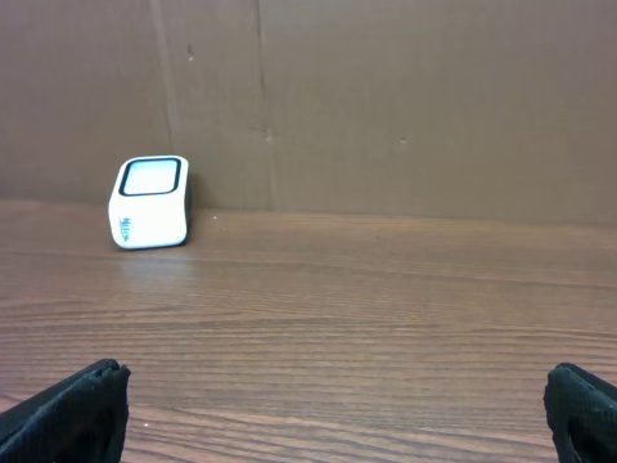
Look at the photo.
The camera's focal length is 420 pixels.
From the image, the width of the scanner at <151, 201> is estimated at 9.5 cm.
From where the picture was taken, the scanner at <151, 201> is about 51.5 cm away.
